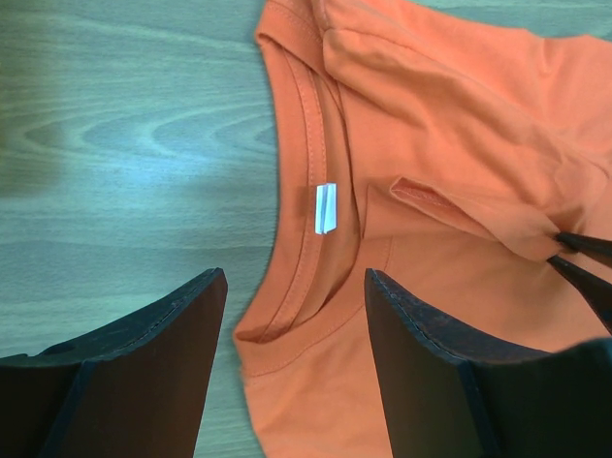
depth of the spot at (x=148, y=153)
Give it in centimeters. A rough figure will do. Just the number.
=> 21
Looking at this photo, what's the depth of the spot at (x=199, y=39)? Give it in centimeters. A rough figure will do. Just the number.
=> 21
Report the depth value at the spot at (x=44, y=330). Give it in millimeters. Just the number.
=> 210
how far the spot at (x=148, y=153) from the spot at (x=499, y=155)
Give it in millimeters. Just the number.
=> 214
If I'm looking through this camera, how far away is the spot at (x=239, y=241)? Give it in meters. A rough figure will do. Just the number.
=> 0.23
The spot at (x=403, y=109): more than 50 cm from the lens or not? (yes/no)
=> No
